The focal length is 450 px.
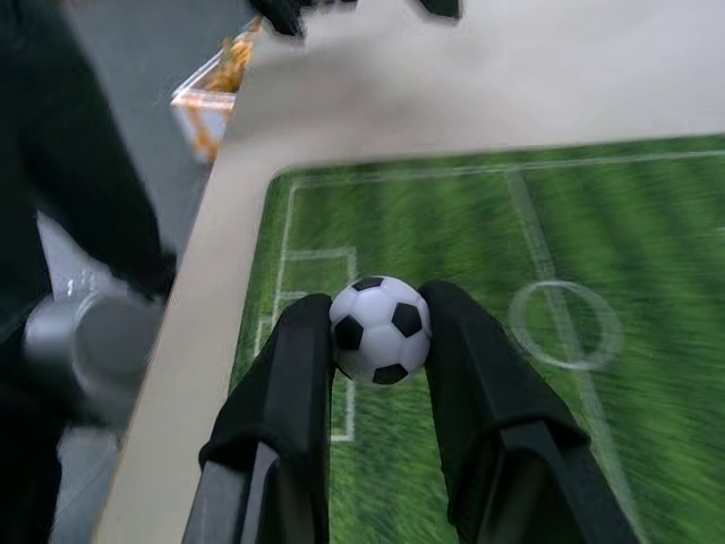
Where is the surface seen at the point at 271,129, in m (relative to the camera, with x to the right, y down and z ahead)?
(-0.049, -0.082, 0.258)

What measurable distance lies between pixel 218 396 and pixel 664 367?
0.150 metres

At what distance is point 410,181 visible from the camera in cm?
21.3

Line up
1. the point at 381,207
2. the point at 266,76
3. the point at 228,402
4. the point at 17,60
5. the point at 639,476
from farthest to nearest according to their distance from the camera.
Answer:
the point at 17,60 > the point at 266,76 > the point at 381,207 > the point at 639,476 > the point at 228,402

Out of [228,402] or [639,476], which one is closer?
[228,402]

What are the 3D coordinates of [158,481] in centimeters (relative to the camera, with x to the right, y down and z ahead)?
(-6.4, 6.7, 14.2)

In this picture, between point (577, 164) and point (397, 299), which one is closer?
point (397, 299)

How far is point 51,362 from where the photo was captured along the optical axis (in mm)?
300

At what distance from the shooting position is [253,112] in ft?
0.894

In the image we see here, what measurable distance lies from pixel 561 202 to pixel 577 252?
2.9cm

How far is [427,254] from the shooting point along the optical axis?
184 millimetres

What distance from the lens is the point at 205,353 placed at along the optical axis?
16.9 cm

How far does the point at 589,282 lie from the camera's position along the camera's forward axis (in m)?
0.166

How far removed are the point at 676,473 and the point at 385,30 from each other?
1.032 feet

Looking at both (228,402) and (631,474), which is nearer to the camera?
(228,402)

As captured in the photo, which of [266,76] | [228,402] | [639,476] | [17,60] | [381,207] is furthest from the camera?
[17,60]

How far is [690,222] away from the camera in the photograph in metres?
0.178

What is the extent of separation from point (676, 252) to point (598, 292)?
0.038 metres

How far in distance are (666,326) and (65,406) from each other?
0.360m

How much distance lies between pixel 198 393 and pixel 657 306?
16.6cm

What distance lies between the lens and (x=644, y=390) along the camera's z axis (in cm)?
13.9

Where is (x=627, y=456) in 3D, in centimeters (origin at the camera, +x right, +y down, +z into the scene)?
(7.8, 5.3, 12.8)

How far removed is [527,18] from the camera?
31.1cm
